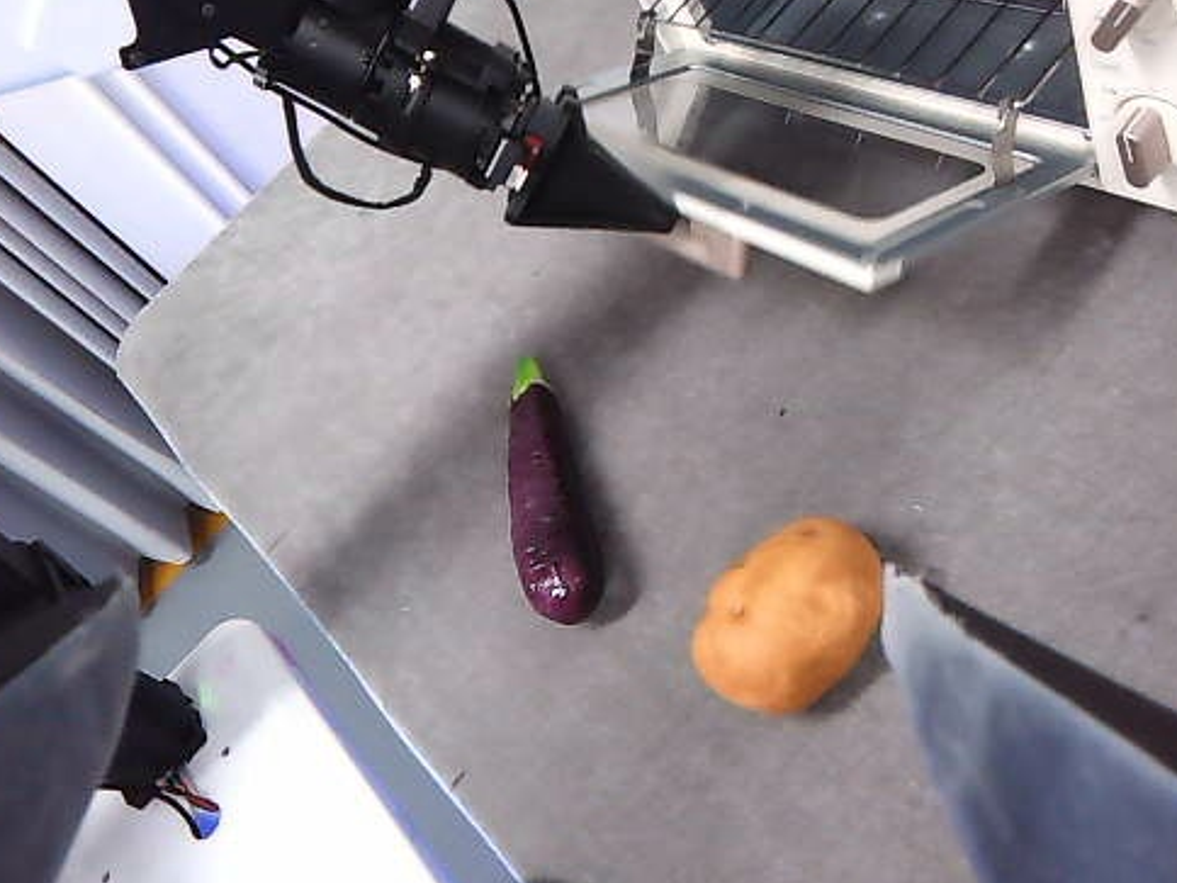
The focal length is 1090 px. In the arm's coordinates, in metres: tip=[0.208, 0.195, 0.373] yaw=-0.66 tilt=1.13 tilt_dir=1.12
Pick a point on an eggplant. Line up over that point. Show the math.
Eggplant: pixel (548, 507)
Where the gripper would land: below the picture
Gap right in the picture ~ -0.131 m
Gap up in the picture ~ 0.257 m
Picture right, in the arm's axes = (cos(yaw), sin(yaw)) = (cos(-0.66), sin(-0.66)) = (0.790, -0.613)
Picture up, in the arm's axes = (-sin(yaw), cos(yaw)) = (0.613, 0.790)
Move = gap right * picture right + gap up * picture up = -0.131 * (0.790, -0.613) + 0.257 * (0.613, 0.790) = (0.054, 0.283) m
New position = tip + move = (0.208, 0.195) + (0.054, 0.283) = (0.262, 0.478) m
Distance to move = sqrt(0.054**2 + 0.283**2) = 0.288 m
Lined up before moving (within 0.02 m)? 0.288 >= 0.02, so no
